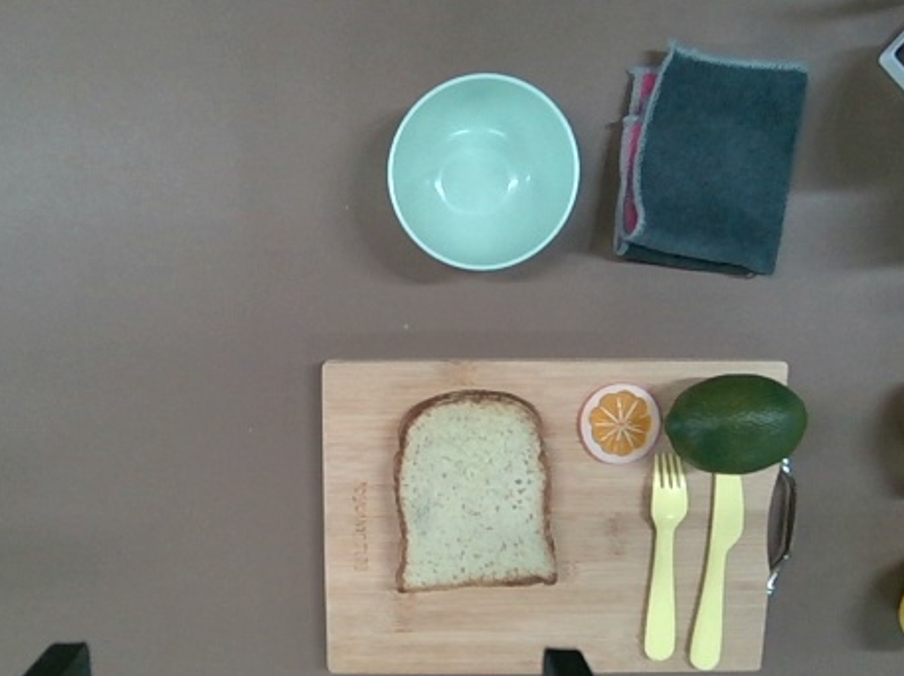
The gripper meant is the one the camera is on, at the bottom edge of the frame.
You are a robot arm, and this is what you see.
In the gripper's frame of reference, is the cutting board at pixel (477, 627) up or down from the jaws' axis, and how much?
You'd move 16.7 cm down.

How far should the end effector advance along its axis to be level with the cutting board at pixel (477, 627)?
Roughly 39.4 cm.

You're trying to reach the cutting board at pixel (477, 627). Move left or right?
Going by the photo, right.

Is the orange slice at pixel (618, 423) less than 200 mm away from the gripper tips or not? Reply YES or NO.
NO

